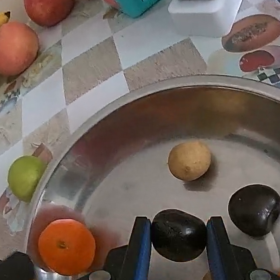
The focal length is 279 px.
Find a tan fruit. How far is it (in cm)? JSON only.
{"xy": [189, 161], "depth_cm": 16.2}
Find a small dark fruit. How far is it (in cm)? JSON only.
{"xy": [179, 240], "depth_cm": 11.2}
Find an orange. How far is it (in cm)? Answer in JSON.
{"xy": [67, 247], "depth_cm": 16.0}
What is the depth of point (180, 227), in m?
0.113
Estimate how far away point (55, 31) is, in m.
0.325
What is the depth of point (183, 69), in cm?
21.3
